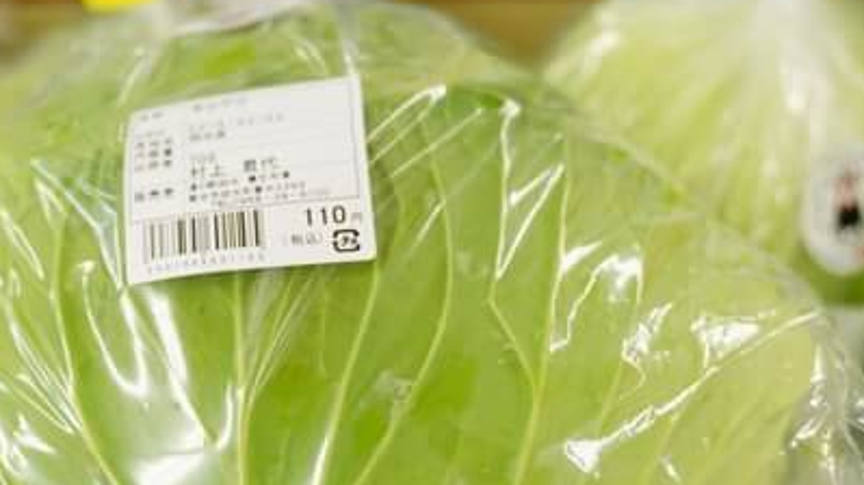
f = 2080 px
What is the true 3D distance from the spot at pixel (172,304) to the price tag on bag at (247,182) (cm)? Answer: I get 3.1 cm.
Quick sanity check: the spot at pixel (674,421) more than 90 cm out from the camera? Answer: no
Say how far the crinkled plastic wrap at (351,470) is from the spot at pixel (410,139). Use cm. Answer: Best guess: 8.0 cm.
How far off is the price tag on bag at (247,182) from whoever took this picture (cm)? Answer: 43.4 cm.
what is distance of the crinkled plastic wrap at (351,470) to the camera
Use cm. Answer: 40.8 cm or so.
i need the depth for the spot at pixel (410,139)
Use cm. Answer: It's roughly 44.7 cm from the lens.
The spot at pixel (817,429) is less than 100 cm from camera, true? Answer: yes
